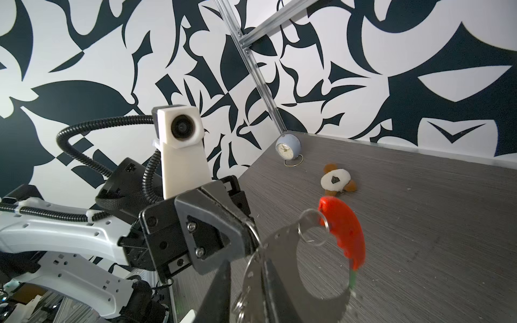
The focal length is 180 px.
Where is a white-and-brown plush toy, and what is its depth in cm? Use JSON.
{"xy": [336, 181], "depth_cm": 48.8}
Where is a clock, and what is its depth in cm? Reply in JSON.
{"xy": [288, 145], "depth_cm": 62.9}
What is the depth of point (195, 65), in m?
0.690
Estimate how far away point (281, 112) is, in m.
0.866
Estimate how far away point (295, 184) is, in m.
0.600
